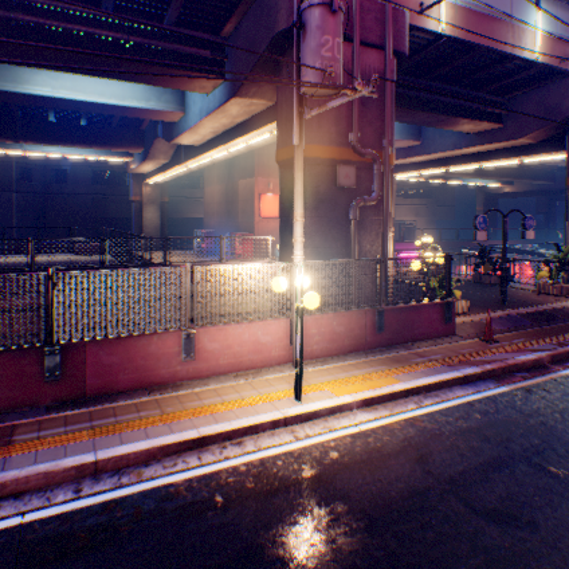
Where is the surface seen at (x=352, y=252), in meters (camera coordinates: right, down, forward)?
(1.83, -0.90, 11.43)

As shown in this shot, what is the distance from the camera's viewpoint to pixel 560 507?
5342 millimetres

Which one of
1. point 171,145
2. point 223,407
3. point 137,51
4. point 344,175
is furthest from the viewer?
point 171,145

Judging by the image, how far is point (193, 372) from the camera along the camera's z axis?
342 inches

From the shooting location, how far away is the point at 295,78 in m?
8.29

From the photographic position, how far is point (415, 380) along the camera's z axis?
28.6 feet

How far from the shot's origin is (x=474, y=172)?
42.4m

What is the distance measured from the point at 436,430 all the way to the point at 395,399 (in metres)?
1.16

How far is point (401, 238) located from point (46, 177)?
38.3 meters

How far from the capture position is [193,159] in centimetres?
2279

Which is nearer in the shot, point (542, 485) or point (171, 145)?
point (542, 485)

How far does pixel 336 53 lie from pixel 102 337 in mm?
6555

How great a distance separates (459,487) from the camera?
5.73 meters

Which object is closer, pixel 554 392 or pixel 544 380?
pixel 554 392

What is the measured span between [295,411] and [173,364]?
8.51 feet

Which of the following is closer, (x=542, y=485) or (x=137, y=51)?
(x=542, y=485)

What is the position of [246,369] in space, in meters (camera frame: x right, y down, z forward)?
(-0.77, 1.69, 9.18)

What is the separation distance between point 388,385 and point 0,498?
612 centimetres

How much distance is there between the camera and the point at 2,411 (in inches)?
288

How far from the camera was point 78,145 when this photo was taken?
2726 centimetres

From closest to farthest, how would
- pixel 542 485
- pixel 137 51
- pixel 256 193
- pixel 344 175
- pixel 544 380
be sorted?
pixel 542 485, pixel 544 380, pixel 344 175, pixel 137 51, pixel 256 193

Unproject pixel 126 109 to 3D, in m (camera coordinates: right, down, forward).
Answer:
(-6.76, -7.59, 17.83)

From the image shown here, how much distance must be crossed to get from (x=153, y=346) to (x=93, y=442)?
82.8 inches
